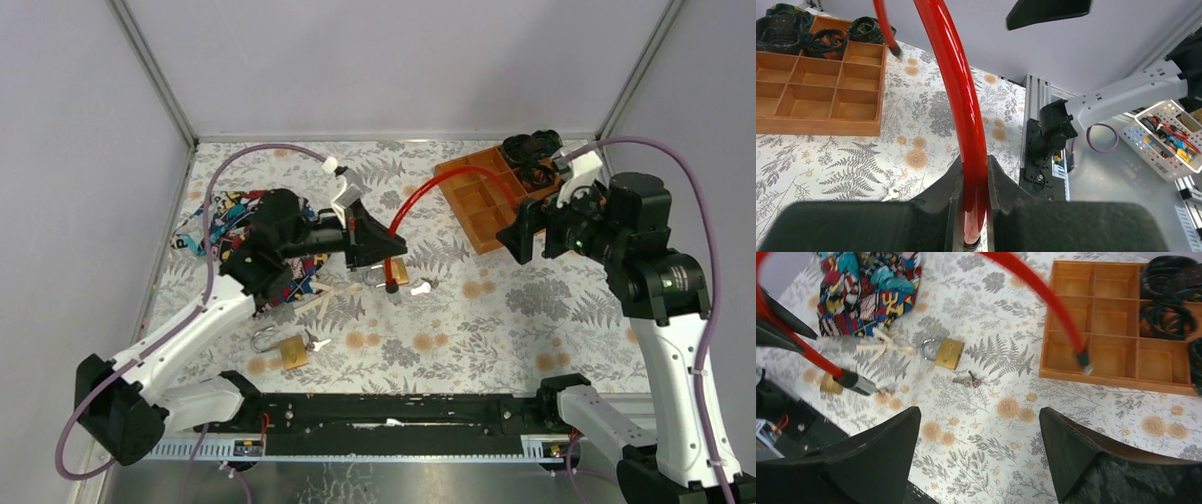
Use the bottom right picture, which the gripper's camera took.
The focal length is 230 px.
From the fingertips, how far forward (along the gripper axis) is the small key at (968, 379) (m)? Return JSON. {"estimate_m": 0.244}
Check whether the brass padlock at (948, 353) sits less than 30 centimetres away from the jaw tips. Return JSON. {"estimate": false}
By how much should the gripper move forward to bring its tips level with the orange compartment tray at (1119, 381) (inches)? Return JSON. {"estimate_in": 7.4}
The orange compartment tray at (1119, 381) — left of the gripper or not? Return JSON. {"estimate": false}
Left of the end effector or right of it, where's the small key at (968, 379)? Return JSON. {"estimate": "left"}
